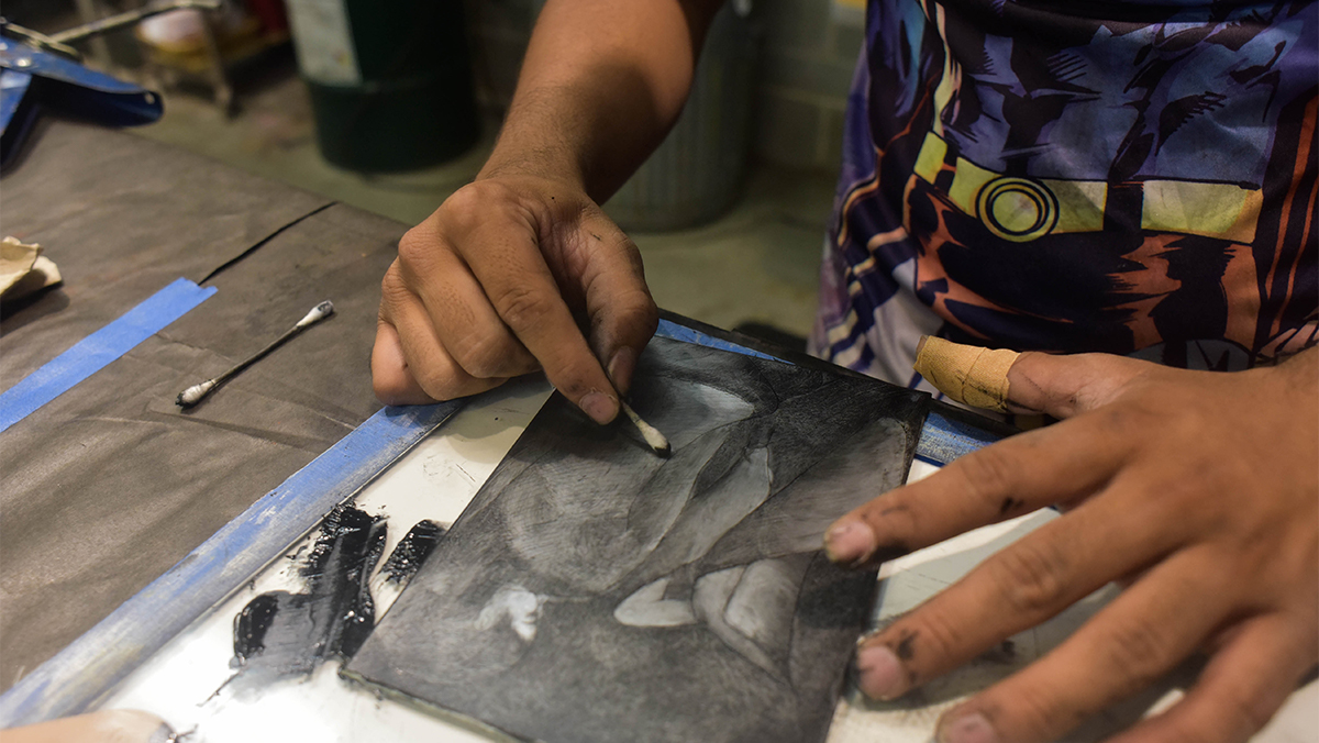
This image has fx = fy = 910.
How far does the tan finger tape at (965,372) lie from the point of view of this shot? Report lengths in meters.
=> 0.30 m.
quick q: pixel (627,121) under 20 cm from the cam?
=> No.
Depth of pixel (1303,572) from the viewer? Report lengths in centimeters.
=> 23 cm.
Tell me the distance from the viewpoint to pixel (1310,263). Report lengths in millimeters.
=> 295 mm.
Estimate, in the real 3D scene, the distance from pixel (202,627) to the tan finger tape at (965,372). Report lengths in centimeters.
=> 24 cm.
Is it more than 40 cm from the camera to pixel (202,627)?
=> No.
